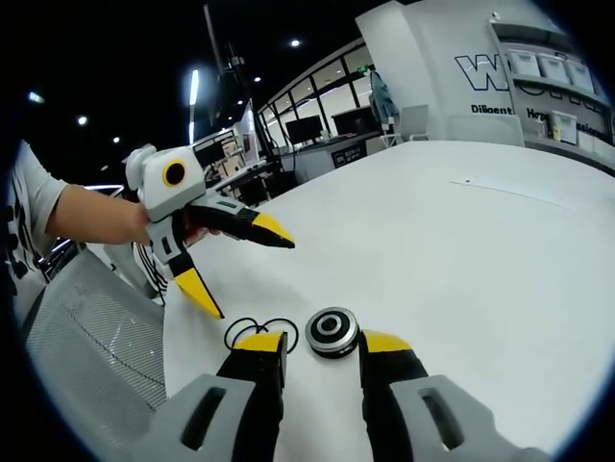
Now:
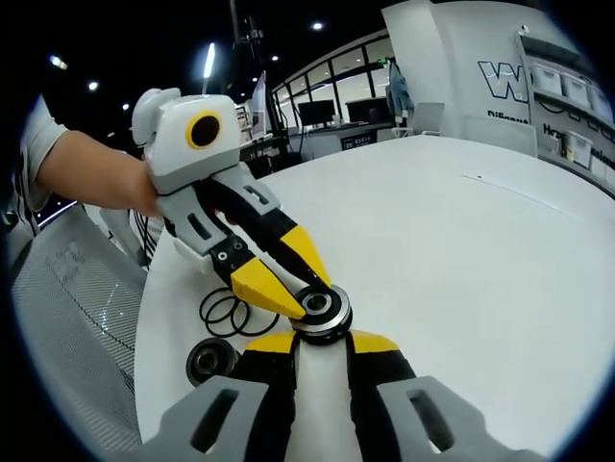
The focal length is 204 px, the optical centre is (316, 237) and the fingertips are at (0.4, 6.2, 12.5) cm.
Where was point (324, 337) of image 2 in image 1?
[337, 352]
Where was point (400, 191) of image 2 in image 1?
[392, 207]
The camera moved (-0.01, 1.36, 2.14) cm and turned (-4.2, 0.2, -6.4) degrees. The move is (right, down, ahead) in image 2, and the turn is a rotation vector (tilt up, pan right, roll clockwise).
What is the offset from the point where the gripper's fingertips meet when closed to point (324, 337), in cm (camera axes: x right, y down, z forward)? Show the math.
In image 1: (337, 352)
Lens distortion: too large to triangulate
Depth ≈ 11.5 cm
Right of the camera ≈ 0.5 cm
Down from the camera ≈ 6.1 cm
Offset = (right, down, depth) − fingertips = (0.5, 6.1, 11.5) − (0.4, 6.2, 12.5) = (0.1, -0.1, -1.0) cm
Is that point where the fingertips would close? yes
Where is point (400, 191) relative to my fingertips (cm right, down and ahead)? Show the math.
In image 1: (392, 207)
Lens distortion: small
Without the rotation = (392, 207) rotated by (4.2, -0.2, 6.4) degrees = (396, 200)
Parallax in y = 200 − 191 = 9 px, too small to triangulate
Depth ≈ 30.2 cm
Right of the camera ≈ 13.4 cm
Down from the camera ≈ -7.4 cm
Offset = (right, down, depth) − fingertips = (13.4, -7.4, 30.2) − (0.4, 6.2, 12.5) = (13.0, -13.6, 17.7) cm
Is that point where the fingertips would close? no
